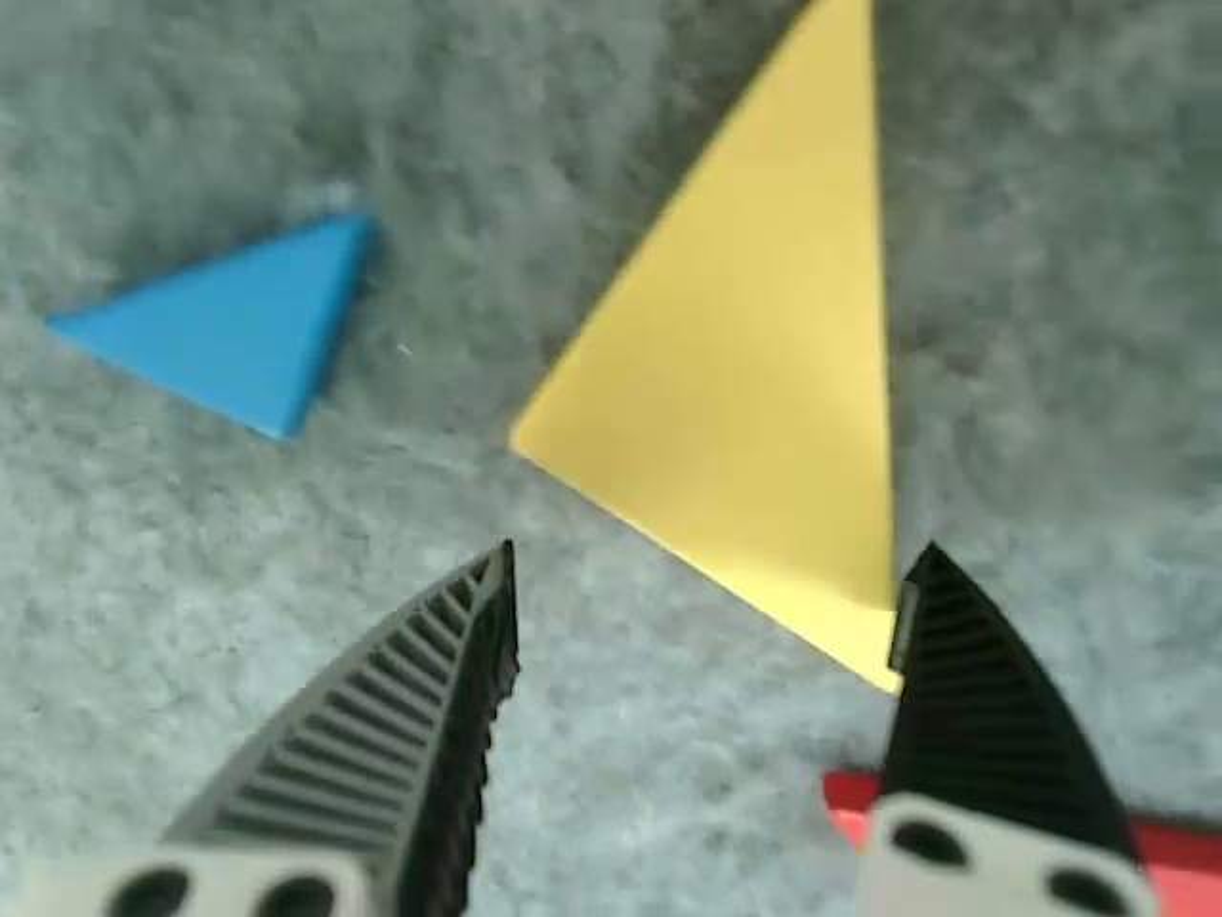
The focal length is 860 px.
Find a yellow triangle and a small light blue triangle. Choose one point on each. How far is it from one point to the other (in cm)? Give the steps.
Yellow triangle: pixel (764, 383), depth ≈ 12.0 cm
Small light blue triangle: pixel (239, 335), depth ≈ 12.0 cm
Difference in the image plane ≈ 7.3 cm
Depth difference = 12.0 − 12.0 = 0.0 cm
Distance = √(difference in the image plane² + depth difference²) = √(7.3² + 0.0²) = 7.3 cm
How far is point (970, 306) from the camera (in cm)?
11.7
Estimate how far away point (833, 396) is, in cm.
11.9
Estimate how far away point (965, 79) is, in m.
0.106
